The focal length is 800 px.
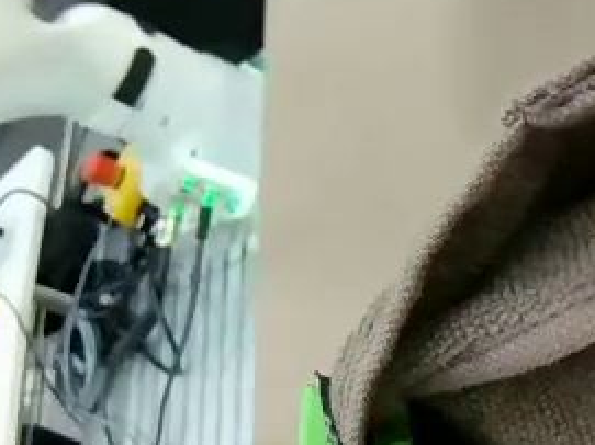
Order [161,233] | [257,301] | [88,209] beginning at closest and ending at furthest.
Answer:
[257,301] < [161,233] < [88,209]

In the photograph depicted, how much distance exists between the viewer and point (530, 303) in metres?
0.119

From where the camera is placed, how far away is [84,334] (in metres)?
0.930

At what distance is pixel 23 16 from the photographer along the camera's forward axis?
2.071 feet

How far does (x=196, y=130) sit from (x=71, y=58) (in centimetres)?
14.8

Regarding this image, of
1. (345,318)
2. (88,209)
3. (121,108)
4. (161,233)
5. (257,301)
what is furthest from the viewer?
(88,209)

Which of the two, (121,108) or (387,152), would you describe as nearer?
(387,152)

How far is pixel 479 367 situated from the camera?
12.0cm

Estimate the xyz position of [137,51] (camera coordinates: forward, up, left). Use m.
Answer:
(0.712, 0.155, 0.146)

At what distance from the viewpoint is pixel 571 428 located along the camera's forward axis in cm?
13.3

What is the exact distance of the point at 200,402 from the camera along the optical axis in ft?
2.556

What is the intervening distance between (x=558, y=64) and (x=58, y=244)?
82.3cm

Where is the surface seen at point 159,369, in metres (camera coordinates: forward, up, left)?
(0.845, -0.158, 0.148)

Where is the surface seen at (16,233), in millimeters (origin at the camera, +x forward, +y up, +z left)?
(1026, -16, 373)

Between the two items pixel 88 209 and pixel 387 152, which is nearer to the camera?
pixel 387 152

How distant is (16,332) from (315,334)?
606mm

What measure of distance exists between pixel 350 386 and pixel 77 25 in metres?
0.616

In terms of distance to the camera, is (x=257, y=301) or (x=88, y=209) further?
(x=88, y=209)

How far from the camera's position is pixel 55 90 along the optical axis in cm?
67.5

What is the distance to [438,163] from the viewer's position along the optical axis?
450 millimetres

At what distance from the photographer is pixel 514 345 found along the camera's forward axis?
11.8 cm

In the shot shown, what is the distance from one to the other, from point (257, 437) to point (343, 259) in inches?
4.84

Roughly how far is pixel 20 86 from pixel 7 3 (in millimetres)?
73
